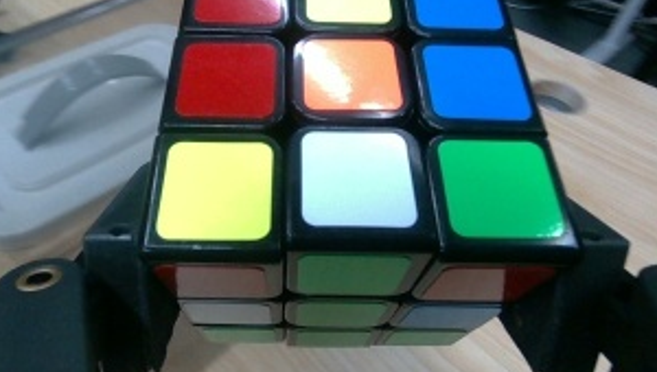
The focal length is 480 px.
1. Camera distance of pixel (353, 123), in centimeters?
6.5 centimeters
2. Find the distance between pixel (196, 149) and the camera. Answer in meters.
0.061 meters
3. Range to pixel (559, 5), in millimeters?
1880 millimeters
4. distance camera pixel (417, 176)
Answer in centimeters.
6.2 centimeters
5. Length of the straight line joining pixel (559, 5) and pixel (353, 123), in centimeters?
212.9 centimeters
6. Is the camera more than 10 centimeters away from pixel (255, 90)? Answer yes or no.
no
